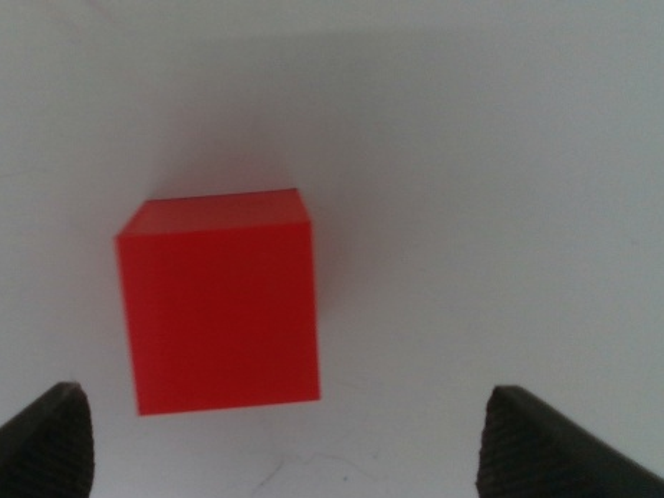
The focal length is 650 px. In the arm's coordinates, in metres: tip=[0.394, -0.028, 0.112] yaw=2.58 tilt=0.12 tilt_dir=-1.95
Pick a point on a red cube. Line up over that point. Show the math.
Red cube: at (219, 303)
Where the gripper would land: (282, 339)
Error right in the picture ~ -0.017 m
Error up in the picture ~ 0.010 m
Picture right, in the arm's axes = (cos(yaw), sin(yaw)) = (cos(2.58), sin(2.58)) = (-0.846, 0.533)
Picture up, in the arm's axes = (-sin(yaw), cos(yaw)) = (-0.533, -0.846)
Move = error right * picture right + error up * picture up = -0.017 * (-0.846, 0.533) + 0.010 * (-0.533, -0.846) = (0.009, -0.018) m
Goal = tip + move = (0.394, -0.028) + (0.009, -0.018) = (0.403, -0.046) m
Length of the move = sqrt(0.009**2 + (-0.018)**2) = 0.02012 m
Lined up already (within 0.02 m)? 0.02012 >= 0.02, so no
